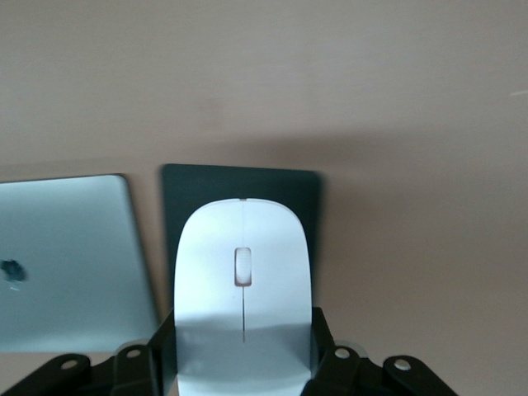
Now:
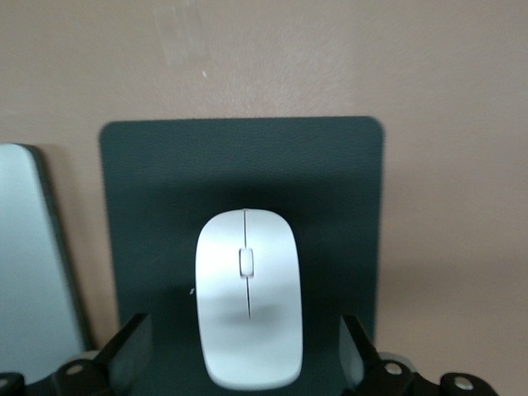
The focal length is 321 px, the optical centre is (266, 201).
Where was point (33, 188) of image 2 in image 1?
[125, 199]
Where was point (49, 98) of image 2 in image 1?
[132, 147]
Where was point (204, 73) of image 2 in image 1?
[221, 135]
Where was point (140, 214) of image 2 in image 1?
[184, 215]
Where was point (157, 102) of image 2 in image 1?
[193, 151]
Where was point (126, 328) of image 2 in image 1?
on the gripper
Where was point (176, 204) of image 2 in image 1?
hidden
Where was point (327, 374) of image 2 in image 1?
hidden
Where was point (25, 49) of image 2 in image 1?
[119, 120]
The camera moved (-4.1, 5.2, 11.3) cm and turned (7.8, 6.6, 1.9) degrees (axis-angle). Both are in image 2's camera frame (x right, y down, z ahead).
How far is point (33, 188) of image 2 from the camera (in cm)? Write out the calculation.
Same point in image 1: (125, 199)
Lens distortion: small
With the camera's turn undone = (125, 199) rotated by (-7.8, -6.6, -1.9) degrees = (77, 250)
Disparity in y = 250 − 188 = 62 px
Pixels from centre = 250 − 201 = 49 px
Depth = (focal length × move down − pixels from centre × move ahead) / disparity = (321 × 5.2 − 49 × 11.3) / 62 = (1669.2 − 553.7) / 62 = 1115.5 / 62 = 18.0 cm
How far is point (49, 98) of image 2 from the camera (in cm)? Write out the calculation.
Same point in image 1: (132, 147)
Lens distortion: small
With the camera's turn undone = (132, 147) rotated by (-7.8, -6.6, -1.9) degrees = (87, 195)
Disparity in y = 195 − 98 = 97 px
Pixels from centre = 195 − 201 = -6 px
Depth = (focal length × move down − pixels from centre × move ahead) / disparity = (321 × 5.2 − (-6) × 11.3) / 97 = (1669.2 − (-67.8)) / 97 = 1737 / 97 = 17.9 cm
